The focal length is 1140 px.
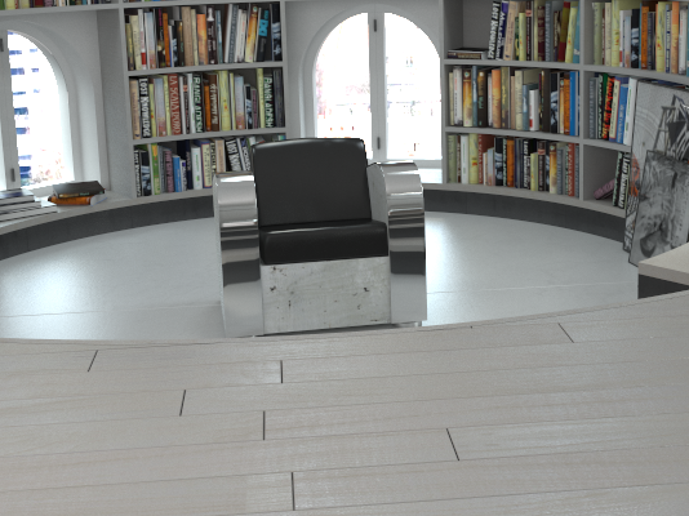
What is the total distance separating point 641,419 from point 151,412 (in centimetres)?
89

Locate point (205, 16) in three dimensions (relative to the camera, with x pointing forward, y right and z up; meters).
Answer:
(6.58, -0.81, 1.41)

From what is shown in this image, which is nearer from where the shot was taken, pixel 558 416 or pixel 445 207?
pixel 558 416

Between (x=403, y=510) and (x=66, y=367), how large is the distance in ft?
3.10

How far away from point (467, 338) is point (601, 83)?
3754mm

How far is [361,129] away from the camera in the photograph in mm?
31049

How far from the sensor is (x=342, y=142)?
199 inches

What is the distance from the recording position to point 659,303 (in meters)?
2.65

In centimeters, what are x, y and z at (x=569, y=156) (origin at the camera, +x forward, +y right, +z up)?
(616, 122, 55)

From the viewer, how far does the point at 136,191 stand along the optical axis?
21.6 feet

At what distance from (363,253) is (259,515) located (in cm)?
288

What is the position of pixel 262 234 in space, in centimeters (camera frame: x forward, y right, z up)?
(457, -33, 10)

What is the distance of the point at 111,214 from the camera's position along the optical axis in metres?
6.51

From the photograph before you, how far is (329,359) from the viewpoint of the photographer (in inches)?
93.7

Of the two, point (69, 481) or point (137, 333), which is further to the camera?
point (137, 333)

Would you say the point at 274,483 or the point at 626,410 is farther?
the point at 626,410

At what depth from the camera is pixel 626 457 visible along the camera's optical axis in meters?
1.88

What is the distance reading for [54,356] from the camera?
2.46 metres

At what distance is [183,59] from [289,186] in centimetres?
193

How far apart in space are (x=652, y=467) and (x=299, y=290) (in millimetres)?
2822

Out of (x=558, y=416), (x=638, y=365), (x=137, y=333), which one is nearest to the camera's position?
(x=558, y=416)

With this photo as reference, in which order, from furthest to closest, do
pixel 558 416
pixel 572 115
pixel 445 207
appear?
pixel 445 207 > pixel 572 115 > pixel 558 416

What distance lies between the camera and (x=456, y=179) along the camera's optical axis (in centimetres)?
669
